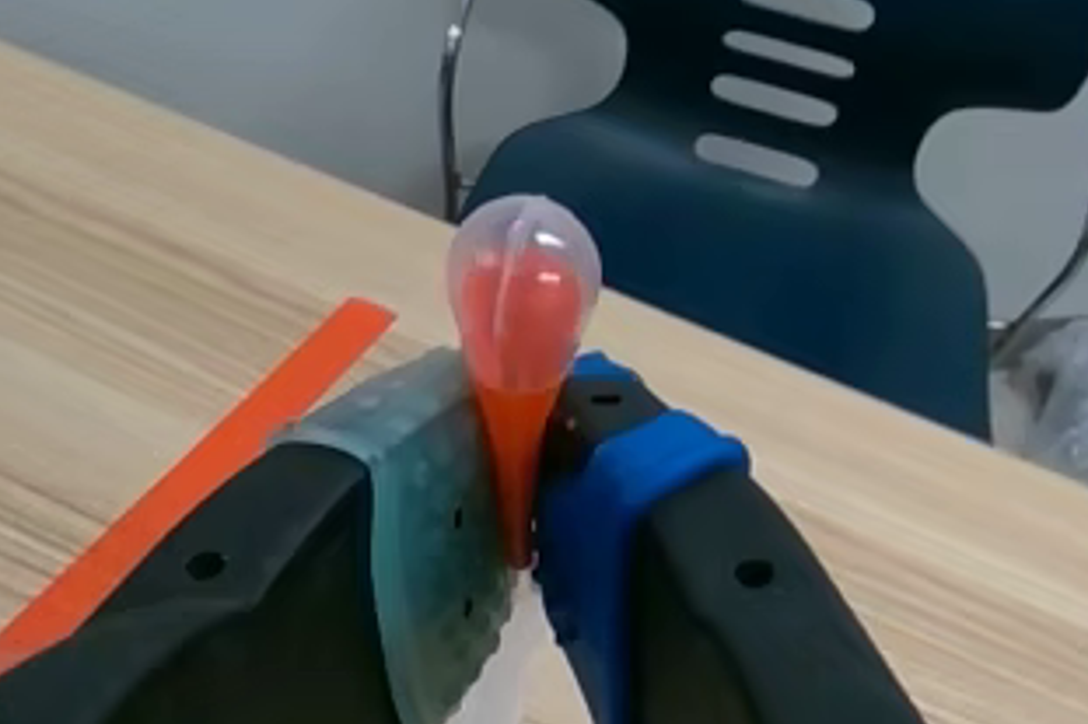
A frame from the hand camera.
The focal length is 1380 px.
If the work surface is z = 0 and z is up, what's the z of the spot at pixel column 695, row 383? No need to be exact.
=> 0mm
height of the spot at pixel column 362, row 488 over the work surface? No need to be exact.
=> 260mm
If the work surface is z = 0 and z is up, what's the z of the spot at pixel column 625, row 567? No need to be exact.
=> 258mm
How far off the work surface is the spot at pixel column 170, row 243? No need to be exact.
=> 0mm
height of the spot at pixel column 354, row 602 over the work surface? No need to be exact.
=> 254mm
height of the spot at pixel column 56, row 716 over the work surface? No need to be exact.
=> 268mm
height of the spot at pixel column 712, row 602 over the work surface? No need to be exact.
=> 269mm
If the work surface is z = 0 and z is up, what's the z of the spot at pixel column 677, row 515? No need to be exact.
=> 265mm
